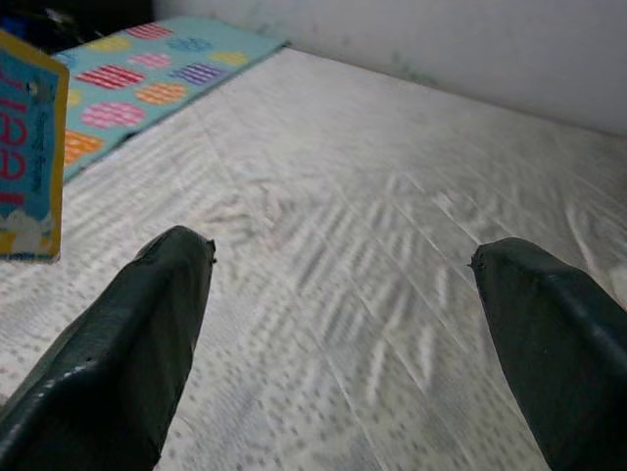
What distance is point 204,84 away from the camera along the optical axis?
3.490 ft

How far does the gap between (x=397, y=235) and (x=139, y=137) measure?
0.564m

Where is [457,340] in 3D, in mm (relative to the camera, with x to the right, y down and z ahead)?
(200, 151, 560)

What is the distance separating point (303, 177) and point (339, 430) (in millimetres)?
493

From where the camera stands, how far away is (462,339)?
56.3cm

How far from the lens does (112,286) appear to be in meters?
0.070

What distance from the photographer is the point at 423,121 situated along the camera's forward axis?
1.096m

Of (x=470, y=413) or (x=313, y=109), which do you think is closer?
(x=470, y=413)

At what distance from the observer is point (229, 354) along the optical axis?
0.492 m

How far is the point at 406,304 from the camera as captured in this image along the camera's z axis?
593mm

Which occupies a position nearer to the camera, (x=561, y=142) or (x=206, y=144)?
(x=206, y=144)

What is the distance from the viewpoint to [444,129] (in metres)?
1.076

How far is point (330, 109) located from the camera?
1.067 metres

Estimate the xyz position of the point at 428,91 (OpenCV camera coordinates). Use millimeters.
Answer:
(365, -444, 1272)

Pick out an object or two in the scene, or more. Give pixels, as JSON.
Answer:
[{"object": "book", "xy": [27, 176]}]

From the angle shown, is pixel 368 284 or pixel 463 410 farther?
pixel 368 284

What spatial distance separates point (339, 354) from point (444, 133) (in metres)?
0.749

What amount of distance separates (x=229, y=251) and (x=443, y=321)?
1.103 ft
